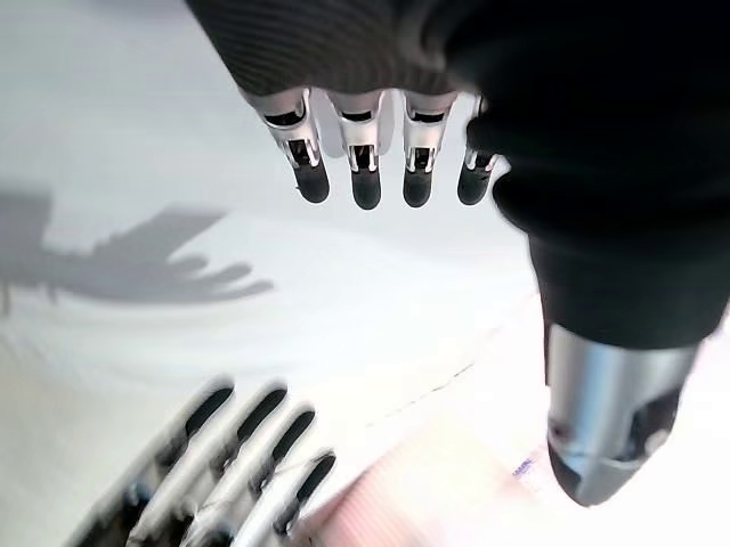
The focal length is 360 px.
Work out whether the surface at [275, 119] or the surface at [475, 148] is the more distant one. Tell me briefly. The surface at [275, 119], I'd say.
What's the distance from my viewpoint to the surface at [275, 394]? I need it in cm. Answer in a sentence. It's 22 centimetres away.
How far away does the surface at [631, 259] sit from the point where this was shot? I need it in cm. Answer in a sentence. It's about 5 centimetres away.
How far off is the surface at [249, 55] from whoever took this picture? I need it in cm. Tell me briefly. About 7 centimetres from the camera.
